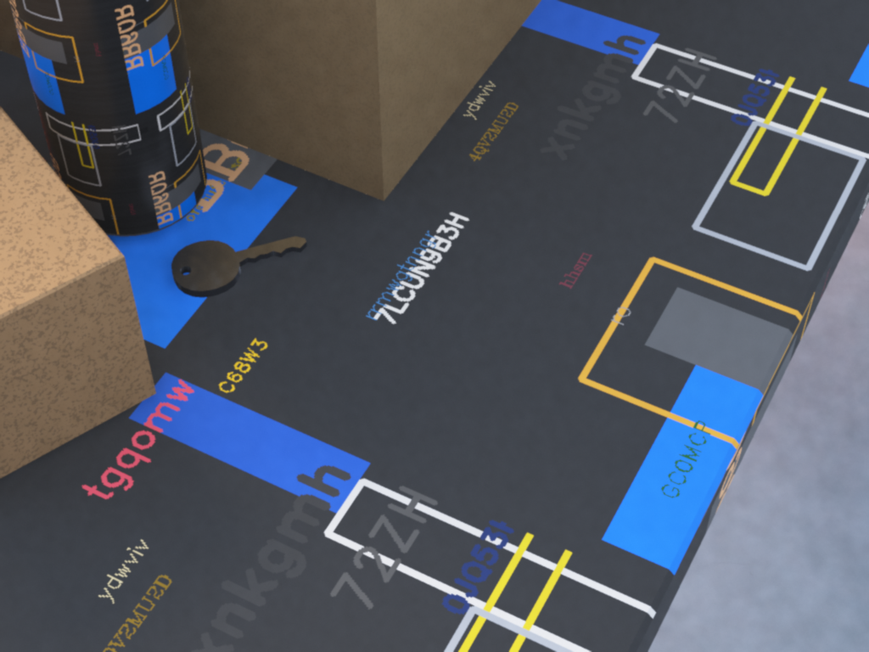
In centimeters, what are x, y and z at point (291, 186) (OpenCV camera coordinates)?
(-5.3, -5.2, 57.4)

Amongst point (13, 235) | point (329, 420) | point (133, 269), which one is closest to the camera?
point (13, 235)

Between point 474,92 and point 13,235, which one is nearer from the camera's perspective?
point 13,235

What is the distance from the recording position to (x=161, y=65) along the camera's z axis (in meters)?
0.506

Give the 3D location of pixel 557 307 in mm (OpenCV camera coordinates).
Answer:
(42, -6, 536)

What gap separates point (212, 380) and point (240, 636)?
0.316 ft

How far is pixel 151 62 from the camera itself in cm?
50.1

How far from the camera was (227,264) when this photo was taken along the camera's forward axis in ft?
1.787

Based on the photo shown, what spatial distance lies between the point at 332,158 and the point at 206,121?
5.6 cm

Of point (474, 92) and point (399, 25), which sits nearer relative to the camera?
point (399, 25)

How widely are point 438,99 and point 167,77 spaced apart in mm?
112

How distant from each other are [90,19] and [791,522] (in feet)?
3.595

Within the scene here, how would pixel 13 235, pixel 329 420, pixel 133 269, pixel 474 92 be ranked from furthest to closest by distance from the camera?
pixel 474 92 → pixel 133 269 → pixel 329 420 → pixel 13 235

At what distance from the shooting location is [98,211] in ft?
1.786

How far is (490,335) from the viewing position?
1.733 feet

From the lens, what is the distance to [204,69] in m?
0.566

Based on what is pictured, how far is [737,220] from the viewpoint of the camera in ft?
1.845

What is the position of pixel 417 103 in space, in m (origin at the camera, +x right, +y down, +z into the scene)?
(-0.006, -0.081, 0.562)

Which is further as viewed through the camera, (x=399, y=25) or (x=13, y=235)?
(x=399, y=25)

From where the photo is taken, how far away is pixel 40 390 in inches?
18.69

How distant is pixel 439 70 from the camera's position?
0.570 meters

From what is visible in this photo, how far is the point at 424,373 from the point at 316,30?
0.395 ft

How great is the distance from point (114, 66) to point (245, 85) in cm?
7.6
